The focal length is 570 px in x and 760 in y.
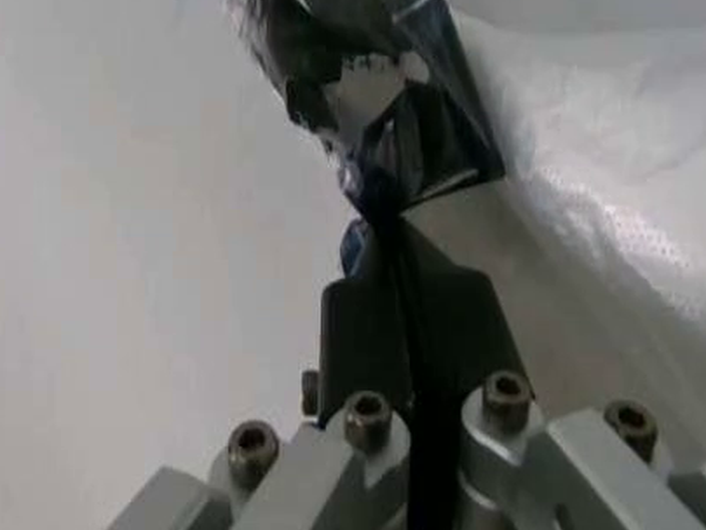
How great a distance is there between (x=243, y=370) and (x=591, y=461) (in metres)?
0.140

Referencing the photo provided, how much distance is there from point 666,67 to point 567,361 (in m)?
0.052

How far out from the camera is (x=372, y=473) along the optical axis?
8.4 centimetres

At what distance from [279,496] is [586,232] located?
0.082 metres

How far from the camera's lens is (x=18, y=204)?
251 millimetres

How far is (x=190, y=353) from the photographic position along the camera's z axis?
0.209m

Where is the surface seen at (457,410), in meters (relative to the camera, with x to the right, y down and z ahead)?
(0.018, 0.019, 0.098)

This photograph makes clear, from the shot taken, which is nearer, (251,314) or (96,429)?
(251,314)

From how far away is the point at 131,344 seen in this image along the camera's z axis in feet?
0.743

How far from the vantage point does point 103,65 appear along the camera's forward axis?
0.663ft

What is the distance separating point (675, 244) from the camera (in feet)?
0.372

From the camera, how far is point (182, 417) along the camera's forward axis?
219 millimetres

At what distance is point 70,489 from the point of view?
0.277m

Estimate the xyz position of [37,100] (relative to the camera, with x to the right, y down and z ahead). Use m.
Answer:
(-0.130, -0.051, 0.228)

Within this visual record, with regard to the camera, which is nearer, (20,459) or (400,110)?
(400,110)

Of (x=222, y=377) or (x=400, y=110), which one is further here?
(x=222, y=377)

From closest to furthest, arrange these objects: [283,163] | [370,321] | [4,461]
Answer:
[370,321] < [283,163] < [4,461]

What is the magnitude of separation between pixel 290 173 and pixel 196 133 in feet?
0.127

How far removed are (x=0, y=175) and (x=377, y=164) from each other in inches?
8.52

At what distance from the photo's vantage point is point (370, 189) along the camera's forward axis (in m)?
0.120

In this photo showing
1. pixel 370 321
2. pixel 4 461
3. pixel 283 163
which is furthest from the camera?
pixel 4 461

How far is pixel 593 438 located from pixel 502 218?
6.3 cm

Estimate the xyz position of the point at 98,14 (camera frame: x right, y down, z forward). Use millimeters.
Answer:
(-92, -67, 199)
